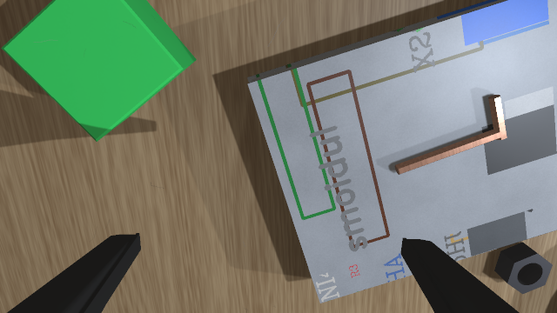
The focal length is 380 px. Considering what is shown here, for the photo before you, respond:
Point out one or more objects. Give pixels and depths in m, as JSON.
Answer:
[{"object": "nut", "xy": [528, 273], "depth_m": 0.247}, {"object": "book", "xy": [406, 116], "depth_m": 0.187}, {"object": "hex key", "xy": [463, 144], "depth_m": 0.189}, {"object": "block", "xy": [99, 58], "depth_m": 0.146}]

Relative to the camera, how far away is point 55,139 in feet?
0.66

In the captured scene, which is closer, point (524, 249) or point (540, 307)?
point (524, 249)

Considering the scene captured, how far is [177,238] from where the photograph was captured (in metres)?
0.23

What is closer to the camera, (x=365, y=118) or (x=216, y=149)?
(x=365, y=118)

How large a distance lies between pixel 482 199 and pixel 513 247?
66 mm

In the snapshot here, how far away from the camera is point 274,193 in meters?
0.22

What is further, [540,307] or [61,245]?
[540,307]

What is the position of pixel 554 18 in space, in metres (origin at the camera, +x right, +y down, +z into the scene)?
(0.128, -0.064, 0.178)

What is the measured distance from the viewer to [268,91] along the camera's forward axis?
0.583 feet

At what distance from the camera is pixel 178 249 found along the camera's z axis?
22.7 centimetres

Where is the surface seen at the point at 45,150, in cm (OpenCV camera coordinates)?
(-12.2, -0.3, 20.2)

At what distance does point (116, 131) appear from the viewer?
0.663ft

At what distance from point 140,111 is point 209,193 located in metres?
0.06

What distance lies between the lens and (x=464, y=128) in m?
0.19

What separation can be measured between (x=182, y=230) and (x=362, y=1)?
0.16 m

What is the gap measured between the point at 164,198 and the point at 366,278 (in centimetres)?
12.2

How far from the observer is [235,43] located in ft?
0.63
